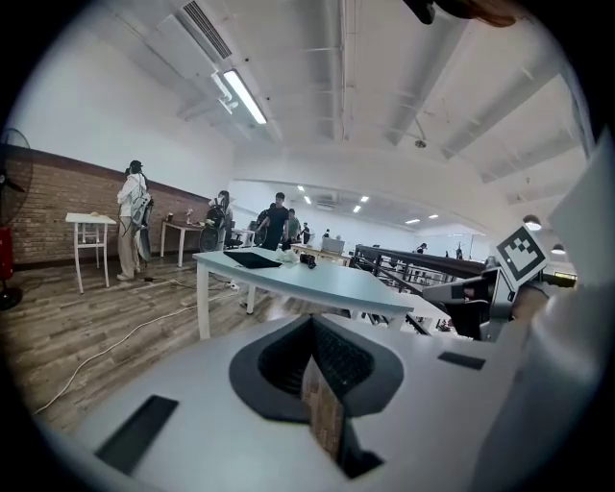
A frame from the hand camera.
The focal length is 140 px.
- Compute the depth of the hair dryer at column 307, row 258 in camera coordinates. Give it in cm.
- 112 cm.
- If I'm looking through this camera, how far away is the point at column 269, row 116, in cm?
- 242 cm.
- What's the camera's distance to the point at column 186, row 250, in cm?
- 285 cm.
- The point at column 186, row 250 from the point at column 269, row 116, distance, in cm?
- 353 cm.
